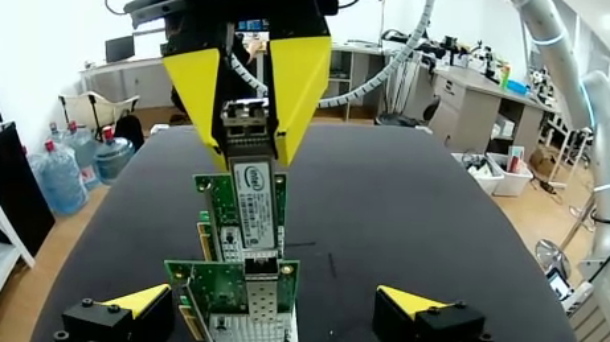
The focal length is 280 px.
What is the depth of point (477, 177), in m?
1.496
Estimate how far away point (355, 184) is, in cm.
44.0
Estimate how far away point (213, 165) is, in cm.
48.3
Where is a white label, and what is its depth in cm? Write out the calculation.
Position in the image: (252, 176)
Endpoints: (238, 208), (271, 204)
Apparent size = sqrt((271 - 238)^2 + (208 - 204)^2) = 33 px
Real size ≈ 1.3 cm
Depth = focal length * real size / apparent size = 280 * 1.3 / 33 = 11.0 cm
